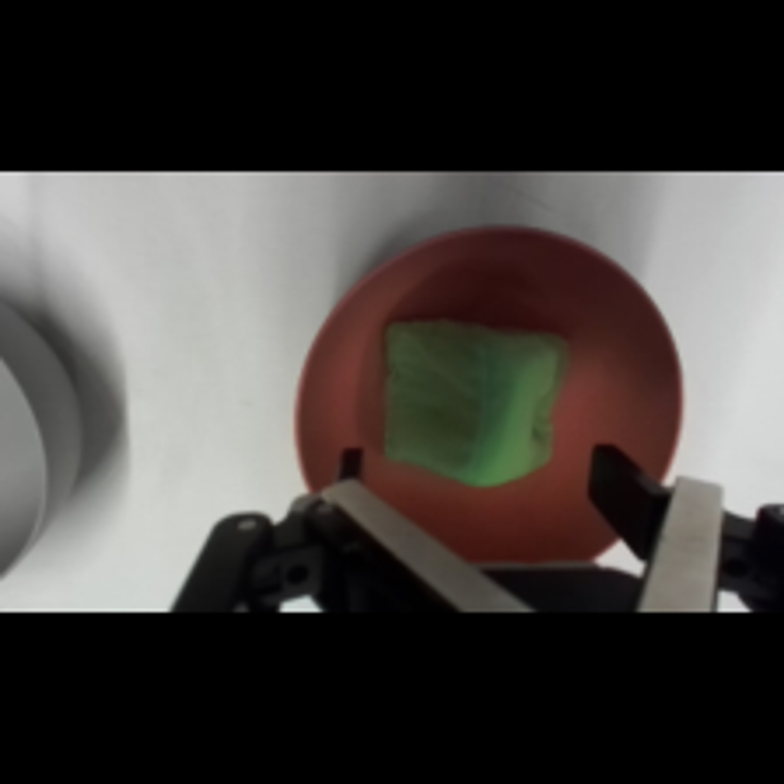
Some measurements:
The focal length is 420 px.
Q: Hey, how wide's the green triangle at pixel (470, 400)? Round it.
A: Around 9cm
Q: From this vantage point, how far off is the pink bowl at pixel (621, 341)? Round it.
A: Around 20cm
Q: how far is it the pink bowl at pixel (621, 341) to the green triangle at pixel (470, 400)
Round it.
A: Around 8cm
